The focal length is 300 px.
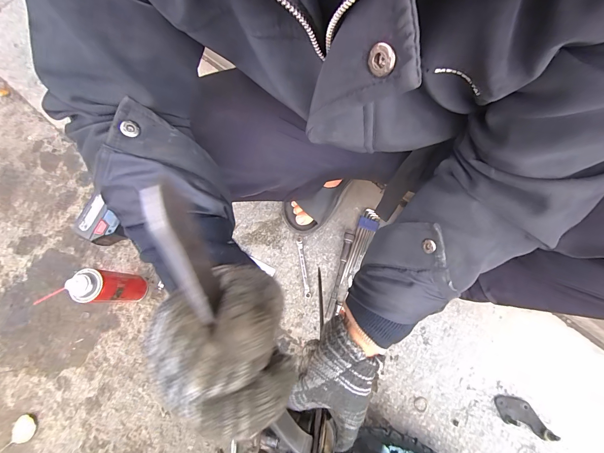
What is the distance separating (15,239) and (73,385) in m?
0.372

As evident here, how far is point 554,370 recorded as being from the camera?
61.4 cm

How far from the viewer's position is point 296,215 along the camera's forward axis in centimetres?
67.2

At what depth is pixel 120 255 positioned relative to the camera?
0.680 m

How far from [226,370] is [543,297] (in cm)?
41.0

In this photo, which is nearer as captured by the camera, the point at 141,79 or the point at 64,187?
the point at 141,79

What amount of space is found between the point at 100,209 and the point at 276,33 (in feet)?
1.973

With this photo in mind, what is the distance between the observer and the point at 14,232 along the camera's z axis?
702 millimetres

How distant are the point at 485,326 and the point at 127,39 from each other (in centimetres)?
75.5

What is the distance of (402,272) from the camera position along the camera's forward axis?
0.284 meters

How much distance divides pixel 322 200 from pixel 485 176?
0.401m

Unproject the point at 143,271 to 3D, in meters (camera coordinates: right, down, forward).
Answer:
(-0.359, 0.102, 0.668)

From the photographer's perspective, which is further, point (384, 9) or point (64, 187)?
point (64, 187)

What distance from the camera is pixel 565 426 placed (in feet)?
1.913

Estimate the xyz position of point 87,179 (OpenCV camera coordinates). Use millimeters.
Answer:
(-534, -117, 734)

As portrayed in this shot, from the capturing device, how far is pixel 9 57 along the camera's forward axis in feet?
2.740

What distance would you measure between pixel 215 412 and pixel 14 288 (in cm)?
81.0

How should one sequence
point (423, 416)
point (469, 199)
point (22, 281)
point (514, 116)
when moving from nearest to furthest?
point (514, 116), point (469, 199), point (423, 416), point (22, 281)

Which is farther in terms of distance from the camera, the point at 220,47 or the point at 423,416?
the point at 423,416

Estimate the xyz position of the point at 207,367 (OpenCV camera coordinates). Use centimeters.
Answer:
(-4.1, 6.1, 12.8)

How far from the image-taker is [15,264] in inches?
26.99

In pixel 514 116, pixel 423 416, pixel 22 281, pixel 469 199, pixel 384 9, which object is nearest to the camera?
pixel 384 9

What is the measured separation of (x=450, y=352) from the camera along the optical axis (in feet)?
2.048
